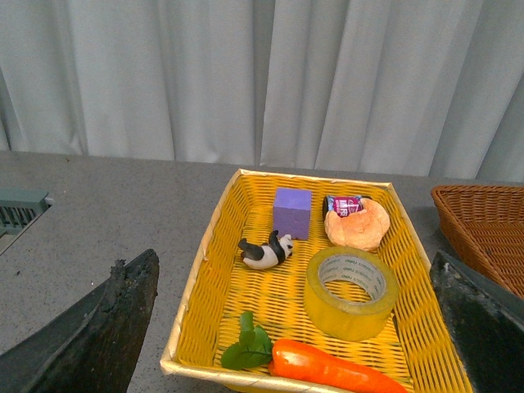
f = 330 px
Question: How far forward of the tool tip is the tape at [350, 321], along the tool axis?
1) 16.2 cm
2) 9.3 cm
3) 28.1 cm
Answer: 1

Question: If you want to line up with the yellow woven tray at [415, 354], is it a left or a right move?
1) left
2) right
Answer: 2

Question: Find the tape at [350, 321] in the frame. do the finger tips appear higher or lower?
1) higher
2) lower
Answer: 1

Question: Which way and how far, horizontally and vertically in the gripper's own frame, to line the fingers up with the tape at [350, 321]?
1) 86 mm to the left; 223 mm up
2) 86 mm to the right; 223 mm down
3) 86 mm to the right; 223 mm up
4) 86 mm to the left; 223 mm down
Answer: 2

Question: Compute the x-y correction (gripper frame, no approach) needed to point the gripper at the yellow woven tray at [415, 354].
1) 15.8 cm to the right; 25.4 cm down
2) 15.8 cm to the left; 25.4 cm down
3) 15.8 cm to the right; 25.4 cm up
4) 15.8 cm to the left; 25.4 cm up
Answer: 1

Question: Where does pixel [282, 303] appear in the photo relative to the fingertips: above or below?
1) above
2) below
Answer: 2

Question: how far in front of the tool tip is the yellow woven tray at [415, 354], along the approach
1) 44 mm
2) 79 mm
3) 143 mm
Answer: 3

